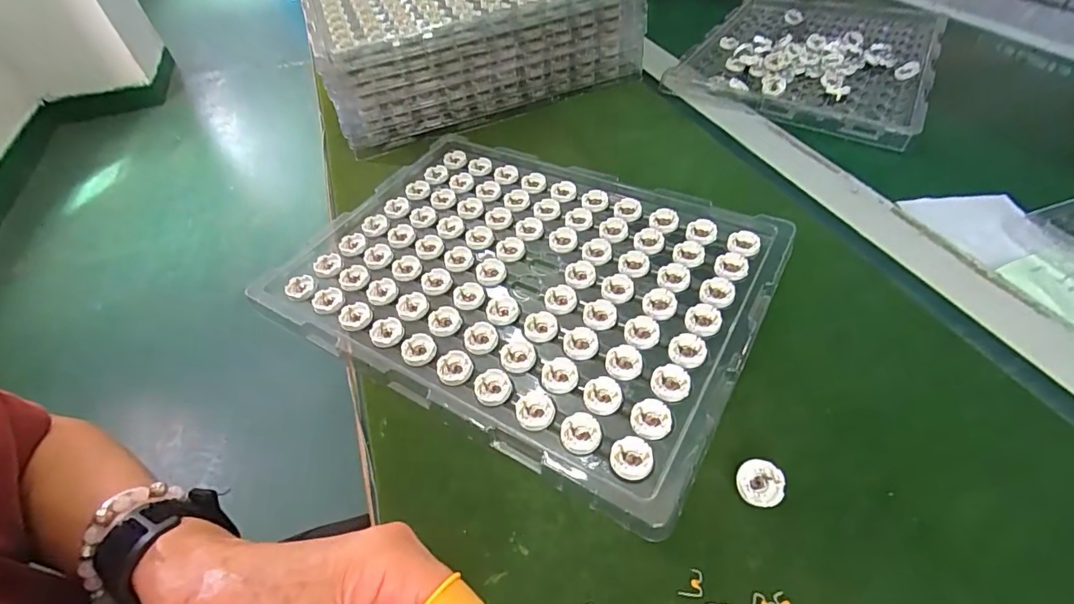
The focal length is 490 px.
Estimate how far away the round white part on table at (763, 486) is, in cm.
25.6
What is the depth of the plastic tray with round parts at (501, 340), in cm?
37.6
